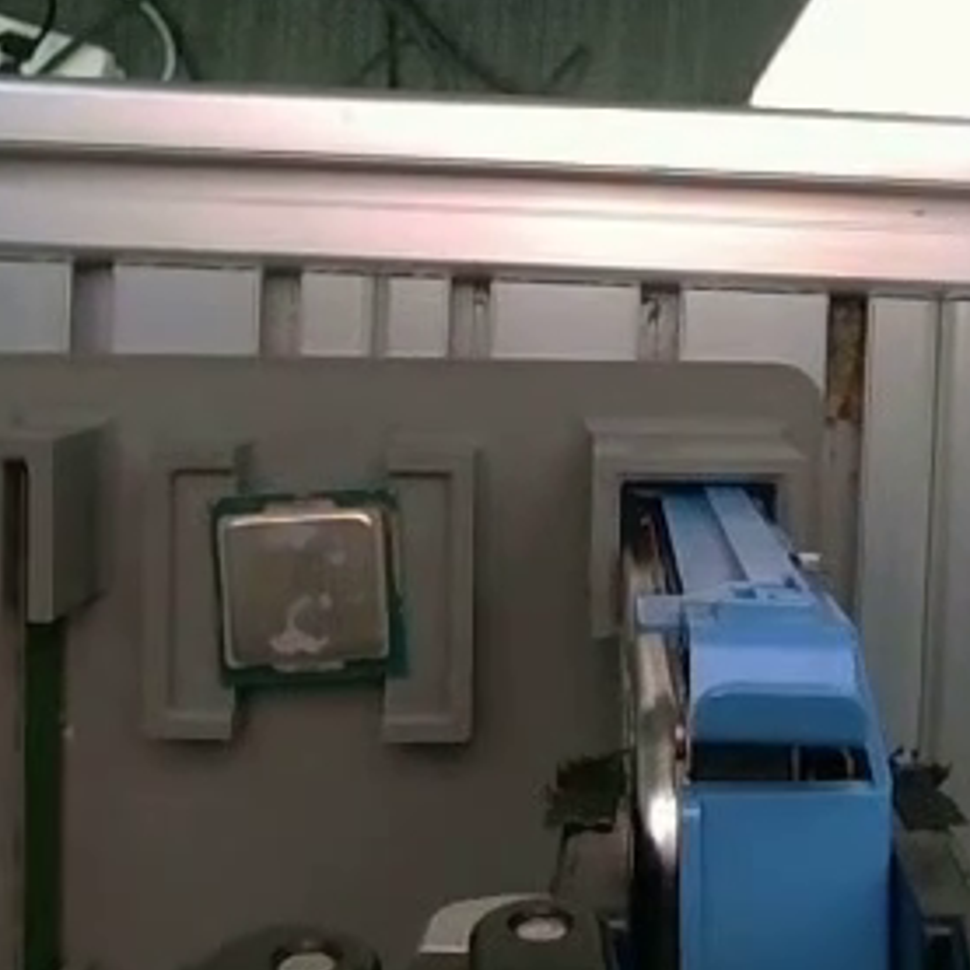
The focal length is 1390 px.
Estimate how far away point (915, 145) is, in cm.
29.2
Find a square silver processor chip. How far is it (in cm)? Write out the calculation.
Location: (309, 600)
Endpoints: (304, 499), (304, 674)
Span in the image = 674 - 499 = 175 px
True span: about 3.5 cm
Distance = focal length * true span / span in the image = 1390 * 3.5 / 175 = 27.8 cm
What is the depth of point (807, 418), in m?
0.28
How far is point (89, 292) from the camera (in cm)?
29.1
